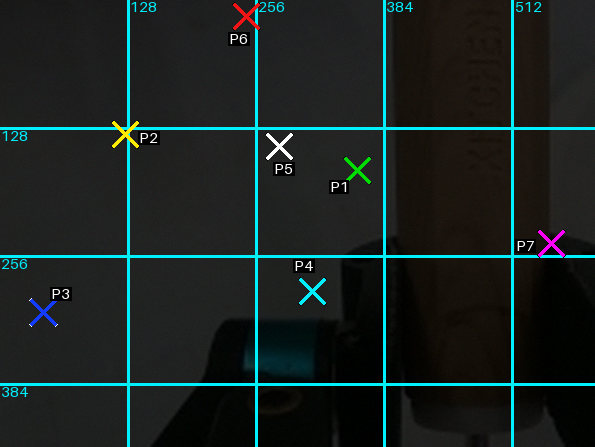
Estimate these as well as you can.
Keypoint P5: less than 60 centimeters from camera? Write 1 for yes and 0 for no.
1
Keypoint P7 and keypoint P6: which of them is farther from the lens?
keypoint P6
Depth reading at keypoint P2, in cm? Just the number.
30.9
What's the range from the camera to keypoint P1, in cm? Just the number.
27.5
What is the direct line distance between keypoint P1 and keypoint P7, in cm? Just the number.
18.2
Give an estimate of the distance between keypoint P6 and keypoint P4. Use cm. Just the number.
17.2
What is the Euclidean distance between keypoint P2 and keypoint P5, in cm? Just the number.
7.0
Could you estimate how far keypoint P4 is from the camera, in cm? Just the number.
24.2
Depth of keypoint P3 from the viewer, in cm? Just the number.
25.6
